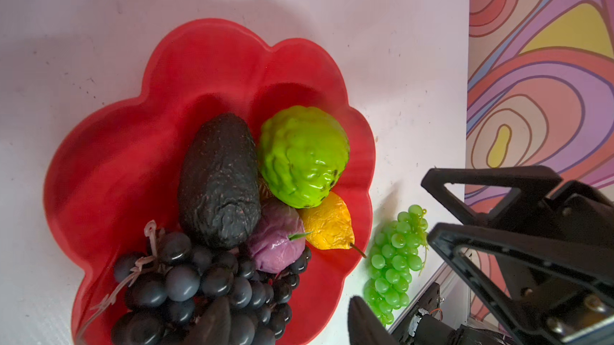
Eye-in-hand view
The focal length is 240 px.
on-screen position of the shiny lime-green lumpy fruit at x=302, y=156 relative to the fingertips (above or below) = above
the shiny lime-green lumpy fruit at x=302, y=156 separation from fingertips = 101 mm
